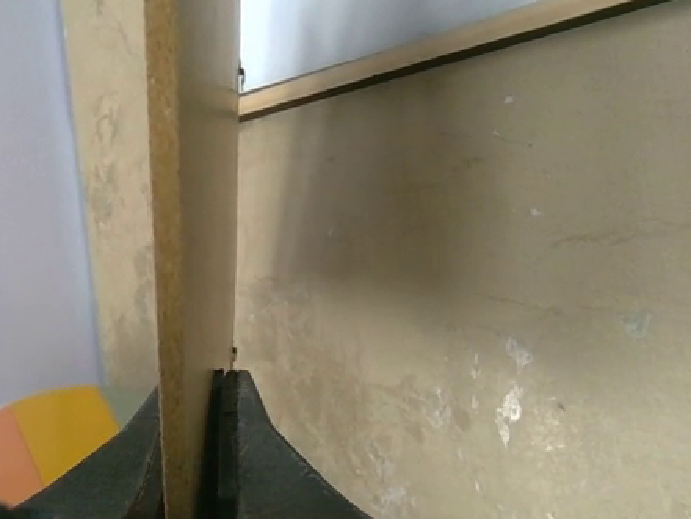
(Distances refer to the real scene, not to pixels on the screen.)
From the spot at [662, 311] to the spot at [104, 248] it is 51.7 centimeters.
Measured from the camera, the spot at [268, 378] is 56.1 centimeters away.
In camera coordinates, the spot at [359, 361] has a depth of 50.7 centimeters.
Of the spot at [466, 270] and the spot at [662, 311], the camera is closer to the spot at [662, 311].
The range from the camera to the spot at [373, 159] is 49.4 centimeters.
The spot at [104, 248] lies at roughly 68.5 centimeters from the camera.
